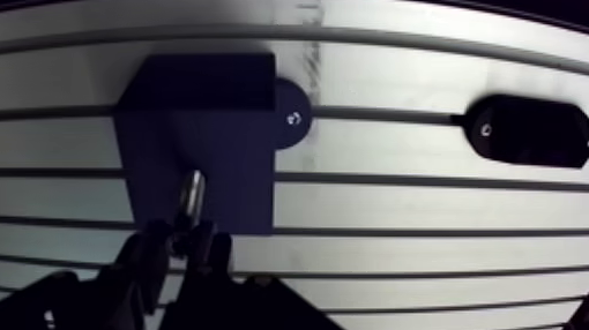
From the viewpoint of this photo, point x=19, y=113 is 0.27 m away.
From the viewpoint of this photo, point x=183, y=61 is 0.23 m away.
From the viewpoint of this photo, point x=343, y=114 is 0.28 m away.
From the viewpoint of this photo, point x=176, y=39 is 0.24 m away.
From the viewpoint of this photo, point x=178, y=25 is 0.24 m away.
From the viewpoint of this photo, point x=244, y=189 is 0.21 m away.
